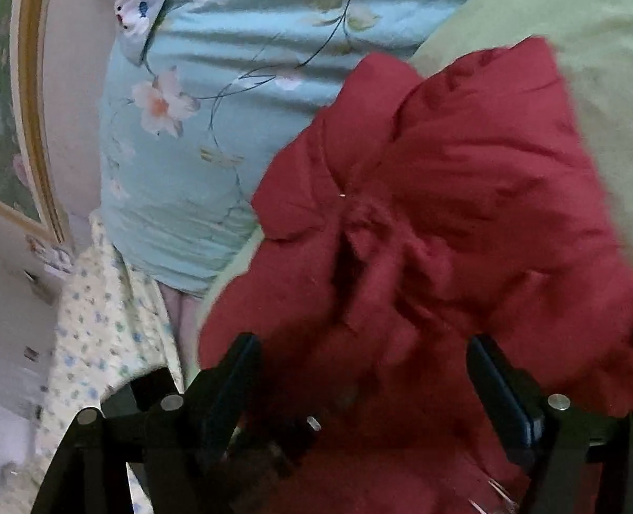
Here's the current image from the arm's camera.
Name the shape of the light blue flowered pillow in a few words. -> Roughly rectangular, with rounded corners
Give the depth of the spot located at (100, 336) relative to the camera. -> 64.7 centimeters
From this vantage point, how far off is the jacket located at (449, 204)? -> 14.7 centimeters
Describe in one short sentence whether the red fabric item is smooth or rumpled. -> The red fabric item is rumpled.
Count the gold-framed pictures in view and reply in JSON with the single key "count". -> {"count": 1}
